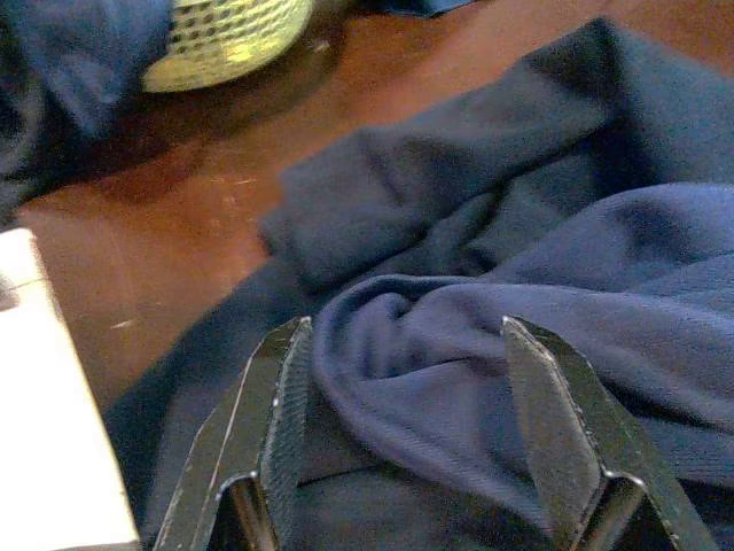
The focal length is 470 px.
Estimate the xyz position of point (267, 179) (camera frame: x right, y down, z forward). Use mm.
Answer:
(-65, -60, 319)

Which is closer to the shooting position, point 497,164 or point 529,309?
point 529,309

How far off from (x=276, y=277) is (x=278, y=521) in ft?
0.60

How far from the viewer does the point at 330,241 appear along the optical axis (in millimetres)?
247

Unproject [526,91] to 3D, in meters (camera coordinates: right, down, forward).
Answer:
(0.085, -0.092, 0.244)

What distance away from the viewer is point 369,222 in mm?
252

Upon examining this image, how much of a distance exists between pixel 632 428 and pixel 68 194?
34.5cm

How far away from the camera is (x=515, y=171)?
0.753 ft

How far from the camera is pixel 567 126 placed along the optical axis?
0.733ft

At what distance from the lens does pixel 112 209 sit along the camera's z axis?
0.30m

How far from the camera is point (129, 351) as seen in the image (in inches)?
9.47

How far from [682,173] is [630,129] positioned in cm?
3.2

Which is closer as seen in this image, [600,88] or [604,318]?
[604,318]

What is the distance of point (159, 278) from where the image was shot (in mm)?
269

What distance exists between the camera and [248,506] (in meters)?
0.07

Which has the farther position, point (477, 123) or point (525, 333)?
point (477, 123)

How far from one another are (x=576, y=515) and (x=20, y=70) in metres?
0.35

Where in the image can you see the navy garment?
[483,346]
